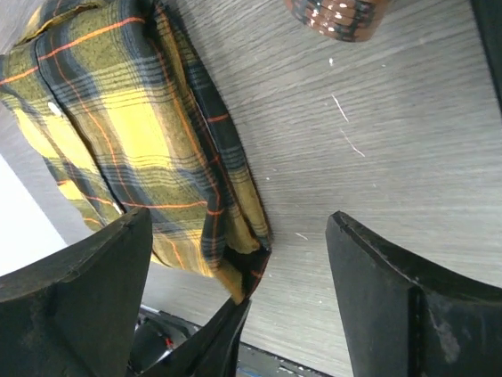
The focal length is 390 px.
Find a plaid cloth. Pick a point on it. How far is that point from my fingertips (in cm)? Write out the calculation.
Where the fingertips would meet: pixel (238, 214), depth: about 14.9 cm
Plaid cloth: pixel (102, 85), depth: about 24.7 cm
Ahead = object depth - fingertip depth = 24.7 - 14.9 = 9.8 cm
Right of the fingertips: about -8.9 cm
Down from the fingertips: about -7.1 cm
Distance = sqrt(ahead^2 + right^2 + down^2) = sqrt(9.8^2 + (-8.9)^2 + (-7.1)^2) = 15.0 cm
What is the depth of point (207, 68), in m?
0.25
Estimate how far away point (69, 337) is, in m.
0.08
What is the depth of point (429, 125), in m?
0.18
